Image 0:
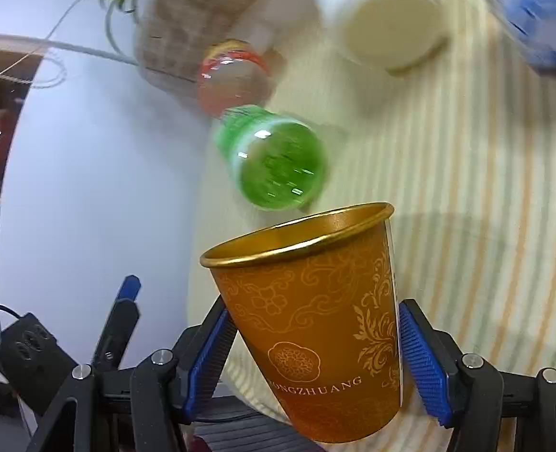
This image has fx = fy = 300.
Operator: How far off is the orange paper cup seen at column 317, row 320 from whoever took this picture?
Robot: around 8.0 cm
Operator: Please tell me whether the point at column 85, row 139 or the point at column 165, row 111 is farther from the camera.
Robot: the point at column 165, row 111
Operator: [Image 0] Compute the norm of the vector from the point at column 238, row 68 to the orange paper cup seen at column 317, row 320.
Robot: around 27.9 cm
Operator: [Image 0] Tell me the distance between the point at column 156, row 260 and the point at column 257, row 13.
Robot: around 46.1 cm
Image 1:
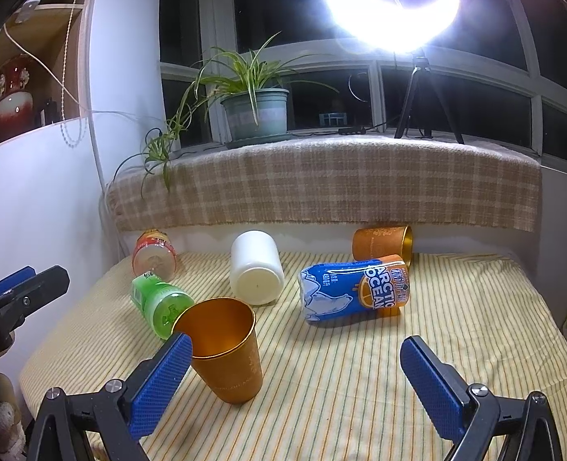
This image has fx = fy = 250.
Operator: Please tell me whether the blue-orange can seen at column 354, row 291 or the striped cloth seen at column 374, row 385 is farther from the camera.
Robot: the blue-orange can
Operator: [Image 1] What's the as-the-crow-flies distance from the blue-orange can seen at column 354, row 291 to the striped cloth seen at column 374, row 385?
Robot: around 10.4 cm
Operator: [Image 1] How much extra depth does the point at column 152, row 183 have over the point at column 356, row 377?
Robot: around 26.9 cm
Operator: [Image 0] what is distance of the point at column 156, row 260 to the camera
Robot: around 54.3 cm
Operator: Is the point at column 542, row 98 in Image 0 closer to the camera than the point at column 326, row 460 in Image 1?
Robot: yes
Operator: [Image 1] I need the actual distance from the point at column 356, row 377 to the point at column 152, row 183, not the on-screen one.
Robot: around 50.8 cm
